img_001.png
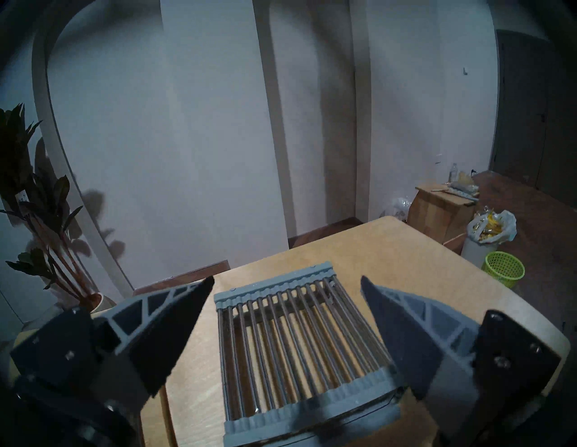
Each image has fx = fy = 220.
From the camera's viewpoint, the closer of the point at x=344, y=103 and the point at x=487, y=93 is the point at x=344, y=103.
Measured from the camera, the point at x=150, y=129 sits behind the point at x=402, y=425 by 1.01 m.
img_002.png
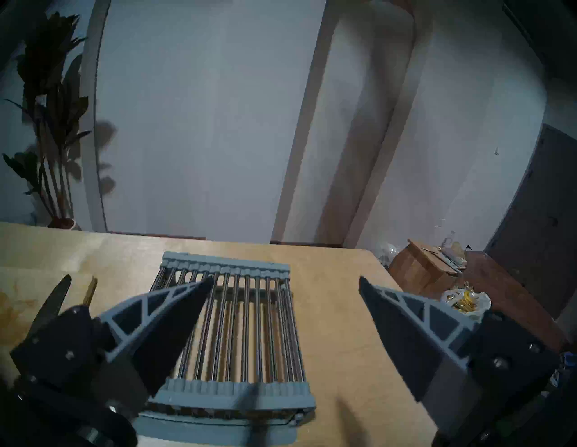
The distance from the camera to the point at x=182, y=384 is 0.20 m.
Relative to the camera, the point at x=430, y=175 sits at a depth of 1.77 m.
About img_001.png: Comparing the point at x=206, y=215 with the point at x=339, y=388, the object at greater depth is the point at x=206, y=215.
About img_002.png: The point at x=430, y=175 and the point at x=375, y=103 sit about 0.78 m from each other.
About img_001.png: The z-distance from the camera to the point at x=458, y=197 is 1.45 m.
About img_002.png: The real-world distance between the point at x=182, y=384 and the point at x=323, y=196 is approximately 1.77 m.
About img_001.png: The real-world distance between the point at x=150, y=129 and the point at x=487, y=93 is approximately 3.86 m.
